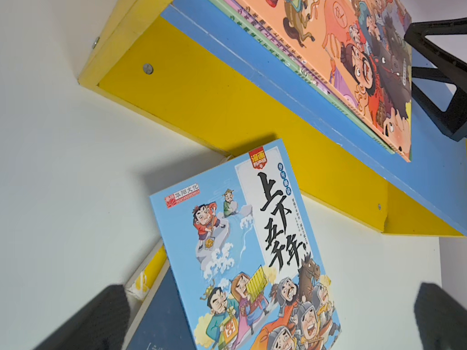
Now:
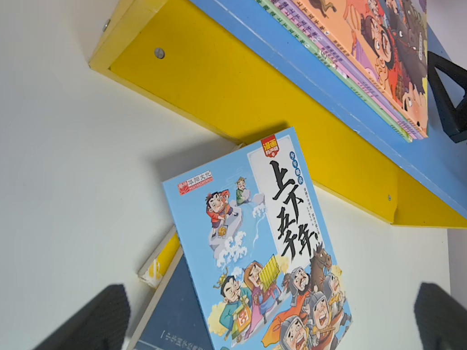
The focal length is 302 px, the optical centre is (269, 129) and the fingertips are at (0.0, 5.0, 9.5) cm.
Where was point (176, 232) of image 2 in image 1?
[163, 245]
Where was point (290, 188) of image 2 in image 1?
[278, 199]
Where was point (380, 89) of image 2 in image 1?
[360, 115]
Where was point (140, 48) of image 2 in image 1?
[129, 65]
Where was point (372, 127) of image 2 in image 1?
[356, 143]
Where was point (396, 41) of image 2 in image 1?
[378, 67]
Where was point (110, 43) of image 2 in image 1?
[99, 59]
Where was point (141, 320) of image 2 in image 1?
[127, 333]
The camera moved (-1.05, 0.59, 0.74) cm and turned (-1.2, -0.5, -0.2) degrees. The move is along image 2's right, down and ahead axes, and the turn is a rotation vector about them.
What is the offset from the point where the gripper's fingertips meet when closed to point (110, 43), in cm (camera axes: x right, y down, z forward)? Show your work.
Same point in image 1: (99, 59)
Lens distortion: small
Without the rotation = (99, 59) rotated by (1.2, 0.5, 0.2) degrees = (102, 52)
Shift in y = 52 − 43 = 9 px, too small to triangulate
Estimated depth ≈ 20.6 cm
Right of the camera ≈ -10.9 cm
Down from the camera ≈ -5.5 cm
Offset = (right, down, depth) − fingertips = (-10.9, -5.5, 20.6) − (0.0, 5.0, 9.5) = (-10.9, -10.5, 11.1) cm
Would closing now pinch that exact spot? no
